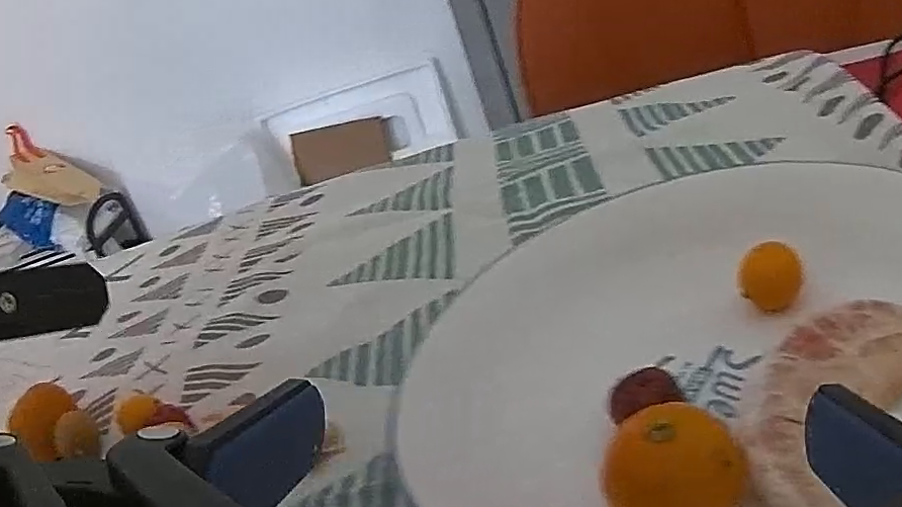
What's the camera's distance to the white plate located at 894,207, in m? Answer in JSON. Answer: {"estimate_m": 0.256}
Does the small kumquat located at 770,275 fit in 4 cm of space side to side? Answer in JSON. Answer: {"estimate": true}
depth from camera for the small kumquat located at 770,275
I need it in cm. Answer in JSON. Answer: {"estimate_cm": 26.1}
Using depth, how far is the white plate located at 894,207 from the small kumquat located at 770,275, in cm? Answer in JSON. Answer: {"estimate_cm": 5.3}
